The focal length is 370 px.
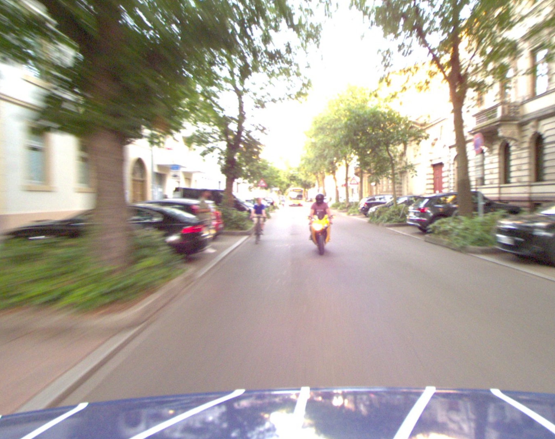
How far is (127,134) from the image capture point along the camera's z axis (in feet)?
16.9

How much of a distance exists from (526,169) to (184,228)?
16.3 m

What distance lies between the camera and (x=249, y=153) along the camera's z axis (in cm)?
1661

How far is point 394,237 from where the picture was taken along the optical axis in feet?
48.6

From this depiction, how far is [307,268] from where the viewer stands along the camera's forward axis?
8883 millimetres

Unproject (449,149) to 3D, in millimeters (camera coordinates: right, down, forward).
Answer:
(12219, -4888, 24929)

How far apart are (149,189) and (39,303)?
62.4 ft

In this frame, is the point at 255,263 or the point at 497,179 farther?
the point at 497,179

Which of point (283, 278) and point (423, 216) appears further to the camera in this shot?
point (423, 216)

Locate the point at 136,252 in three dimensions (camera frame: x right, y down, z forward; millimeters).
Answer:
(-2212, 507, 6166)

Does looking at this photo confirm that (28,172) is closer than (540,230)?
No

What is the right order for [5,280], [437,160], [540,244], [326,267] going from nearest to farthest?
[5,280]
[540,244]
[326,267]
[437,160]

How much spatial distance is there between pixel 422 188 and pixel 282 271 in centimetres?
2573

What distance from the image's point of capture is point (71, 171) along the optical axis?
14999 millimetres

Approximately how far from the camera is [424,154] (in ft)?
96.7

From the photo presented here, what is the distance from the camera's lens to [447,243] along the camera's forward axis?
11111mm

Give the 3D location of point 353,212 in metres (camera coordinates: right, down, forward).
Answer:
(6.39, -0.56, 29.82)

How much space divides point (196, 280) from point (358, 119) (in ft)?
45.6

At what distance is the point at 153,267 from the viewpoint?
5.99 m

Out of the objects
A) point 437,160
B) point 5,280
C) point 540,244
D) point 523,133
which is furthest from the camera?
point 437,160

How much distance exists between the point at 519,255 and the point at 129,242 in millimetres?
7746

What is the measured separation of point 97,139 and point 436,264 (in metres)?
7.72

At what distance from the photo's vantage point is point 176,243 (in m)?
8.45
